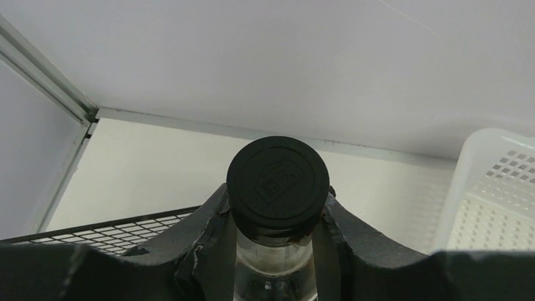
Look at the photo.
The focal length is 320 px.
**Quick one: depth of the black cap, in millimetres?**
101 millimeters

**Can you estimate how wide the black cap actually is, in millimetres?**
31 millimeters

